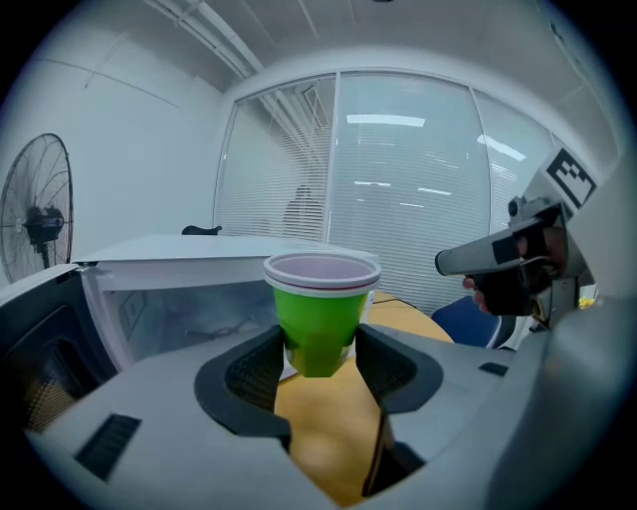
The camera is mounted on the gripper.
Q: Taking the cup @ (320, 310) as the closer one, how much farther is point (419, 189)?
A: 70.9 cm
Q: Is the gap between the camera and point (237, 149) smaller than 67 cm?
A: no
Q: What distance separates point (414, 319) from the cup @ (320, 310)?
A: 63.0 cm
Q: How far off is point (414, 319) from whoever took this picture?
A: 52.0 cm
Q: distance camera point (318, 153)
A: 95.2 cm
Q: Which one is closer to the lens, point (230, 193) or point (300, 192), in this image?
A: point (300, 192)
